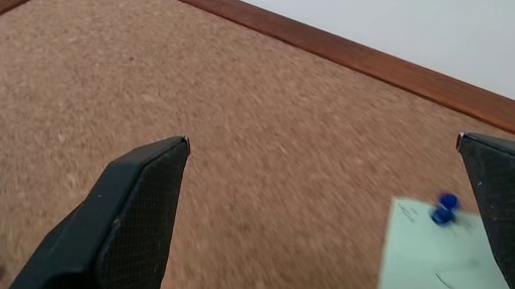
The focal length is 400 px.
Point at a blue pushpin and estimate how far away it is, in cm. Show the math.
Position in the image: (441, 210)
Opposite edges: (439, 224), (453, 194)
Apparent size = √((453 - 439)² + (224 - 194)²) = 33 px
Physical size ≈ 1.2 cm
Depth = focal length · physical size / apparent size = 400 · 1.2 / 33 = 14.5 cm
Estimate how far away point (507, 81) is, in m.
0.195
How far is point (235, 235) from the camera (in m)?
0.139
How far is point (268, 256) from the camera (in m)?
0.134
